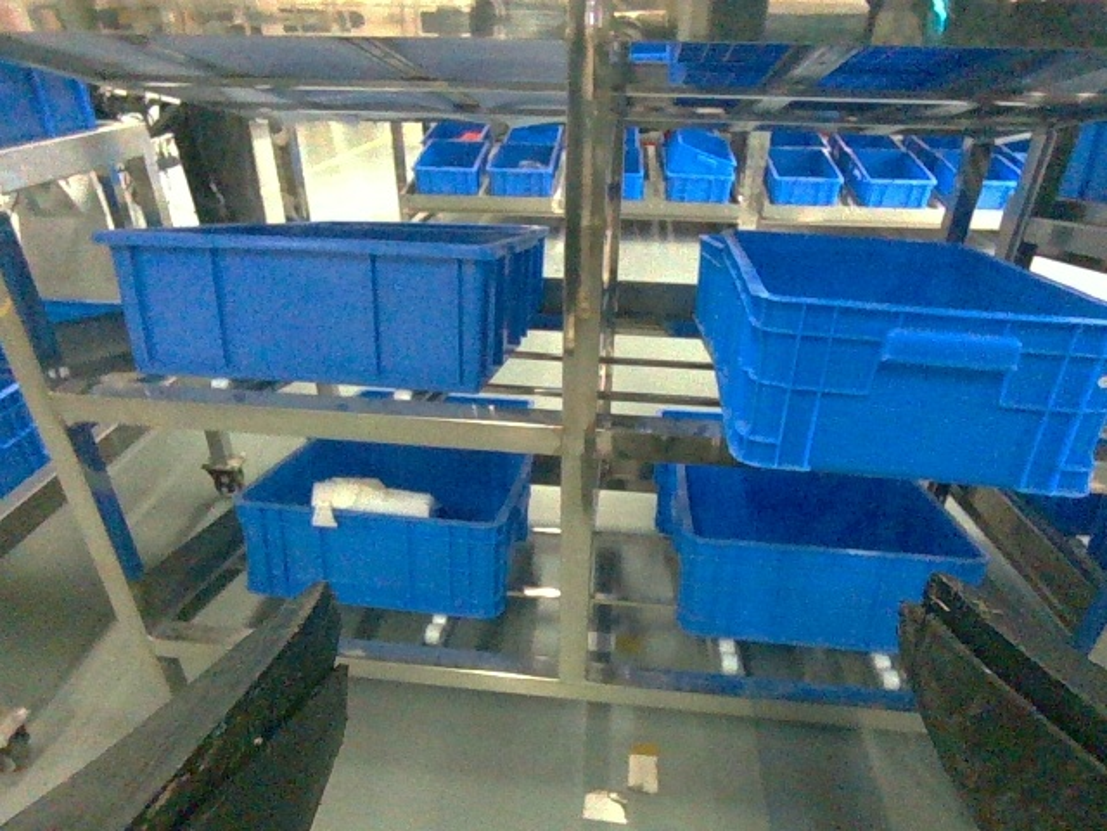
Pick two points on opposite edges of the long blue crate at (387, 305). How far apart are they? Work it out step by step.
Actual size ≈ 55.1 cm
Endpoints: (121, 298), (535, 309)
Apparent size = √((535 - 121)² + (309 - 298)²) = 414 px
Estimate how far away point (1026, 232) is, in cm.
123.7
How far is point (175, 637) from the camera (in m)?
1.036
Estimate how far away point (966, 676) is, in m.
0.087
